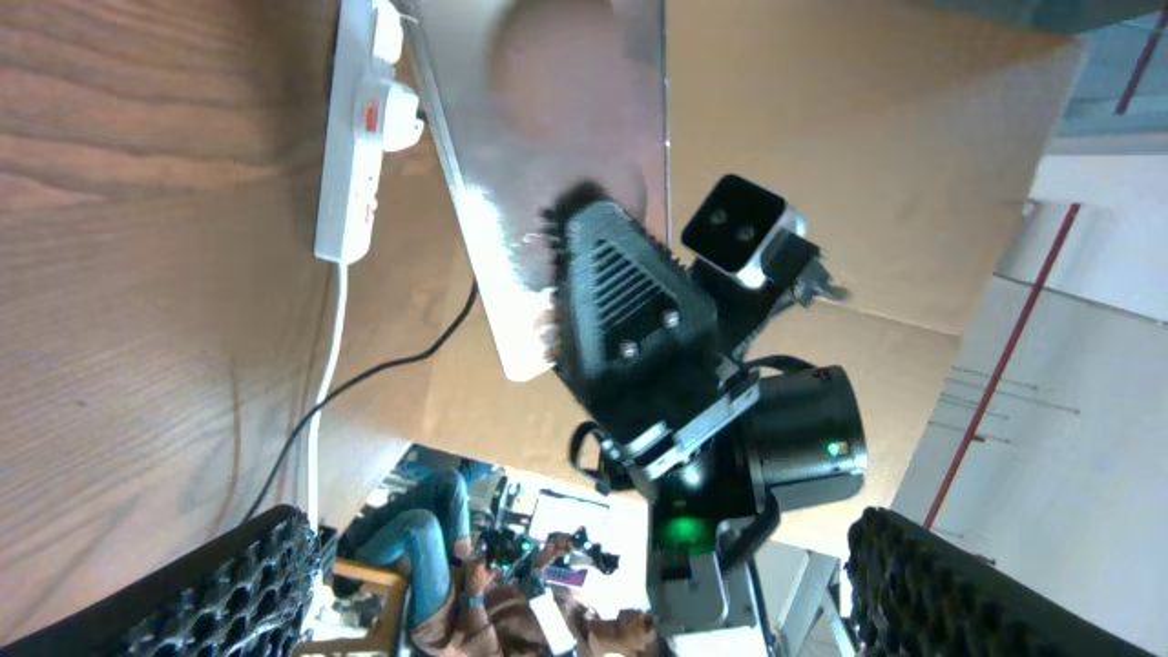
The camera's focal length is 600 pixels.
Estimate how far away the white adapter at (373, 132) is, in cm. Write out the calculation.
True span ≈ 6.8 cm
Endpoints: (328, 128), (419, 138)
Apparent span = √((419 - 328)² + (138 - 128)²) = 92 px
Distance from the camera = focal length · true span / apparent span = 600 · 6.8 / 92 = 44.3 cm
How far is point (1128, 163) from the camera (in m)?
1.92
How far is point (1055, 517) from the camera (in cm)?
290.5
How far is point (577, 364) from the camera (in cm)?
21.7
